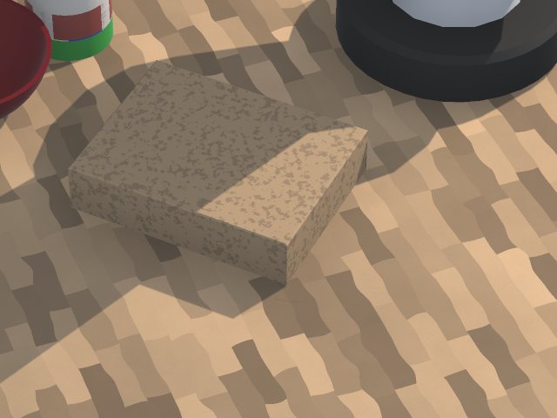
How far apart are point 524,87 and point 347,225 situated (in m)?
0.15

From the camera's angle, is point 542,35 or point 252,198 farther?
point 542,35

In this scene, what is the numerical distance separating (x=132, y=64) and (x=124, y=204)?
13.7 centimetres

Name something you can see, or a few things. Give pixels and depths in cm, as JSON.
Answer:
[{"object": "box", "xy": [219, 171], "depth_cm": 129.2}]

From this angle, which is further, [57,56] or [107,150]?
[57,56]

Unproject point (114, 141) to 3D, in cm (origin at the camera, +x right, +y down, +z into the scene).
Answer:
(-8.9, -3.7, 130.8)

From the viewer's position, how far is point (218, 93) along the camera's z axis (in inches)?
52.63

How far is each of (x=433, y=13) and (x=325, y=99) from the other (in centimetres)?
7.9

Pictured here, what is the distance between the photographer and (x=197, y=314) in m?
1.26

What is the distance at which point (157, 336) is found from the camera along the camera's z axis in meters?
1.25

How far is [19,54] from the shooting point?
1.39 meters

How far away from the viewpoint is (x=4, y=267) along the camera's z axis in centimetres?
128.2

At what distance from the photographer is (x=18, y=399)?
1.22 metres

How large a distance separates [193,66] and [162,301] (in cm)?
18.9

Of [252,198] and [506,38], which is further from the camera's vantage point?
[506,38]

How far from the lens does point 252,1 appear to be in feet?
4.74

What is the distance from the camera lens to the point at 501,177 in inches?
52.53

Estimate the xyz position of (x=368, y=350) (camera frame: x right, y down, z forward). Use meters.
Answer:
(0.047, 0.073, 1.241)
